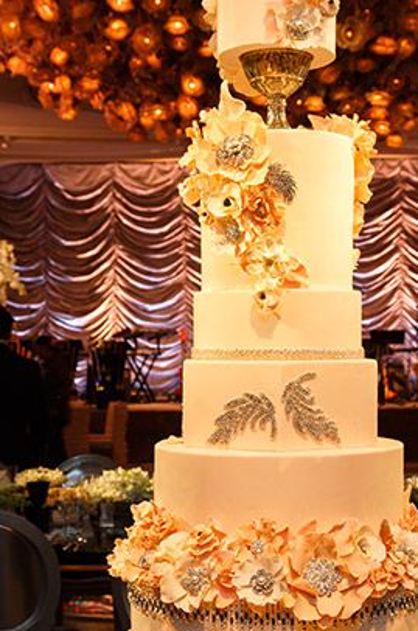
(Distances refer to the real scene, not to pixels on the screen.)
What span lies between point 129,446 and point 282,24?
1118cm

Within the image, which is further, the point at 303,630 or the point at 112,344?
the point at 112,344

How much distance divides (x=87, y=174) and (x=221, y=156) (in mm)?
13557

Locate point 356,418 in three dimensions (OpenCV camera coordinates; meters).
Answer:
(0.31, 0.21, 2.43)

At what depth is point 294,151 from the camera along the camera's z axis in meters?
2.41

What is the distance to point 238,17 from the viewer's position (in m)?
2.39

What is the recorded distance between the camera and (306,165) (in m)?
2.42

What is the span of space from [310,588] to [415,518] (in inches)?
15.6

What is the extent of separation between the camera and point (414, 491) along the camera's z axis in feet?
17.4

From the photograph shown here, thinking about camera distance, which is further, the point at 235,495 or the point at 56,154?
the point at 56,154

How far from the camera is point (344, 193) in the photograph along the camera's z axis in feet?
8.15

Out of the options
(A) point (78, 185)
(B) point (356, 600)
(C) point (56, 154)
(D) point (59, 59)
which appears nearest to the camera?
(B) point (356, 600)

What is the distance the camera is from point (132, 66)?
7.06 m

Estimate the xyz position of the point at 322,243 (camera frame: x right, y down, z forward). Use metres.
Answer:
(0.24, -0.15, 2.45)

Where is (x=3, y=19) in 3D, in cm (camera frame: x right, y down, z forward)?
(-110, -158, 648)

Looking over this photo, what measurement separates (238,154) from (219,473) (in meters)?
0.62

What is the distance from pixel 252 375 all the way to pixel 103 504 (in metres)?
3.13

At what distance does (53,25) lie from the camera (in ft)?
22.0

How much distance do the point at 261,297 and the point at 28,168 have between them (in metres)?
13.5

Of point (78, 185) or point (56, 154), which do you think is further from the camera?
point (78, 185)

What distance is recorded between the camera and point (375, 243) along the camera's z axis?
15569 mm

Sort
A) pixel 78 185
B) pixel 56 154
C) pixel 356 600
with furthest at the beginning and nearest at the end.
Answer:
pixel 78 185, pixel 56 154, pixel 356 600

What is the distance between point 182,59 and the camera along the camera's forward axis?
7161 millimetres
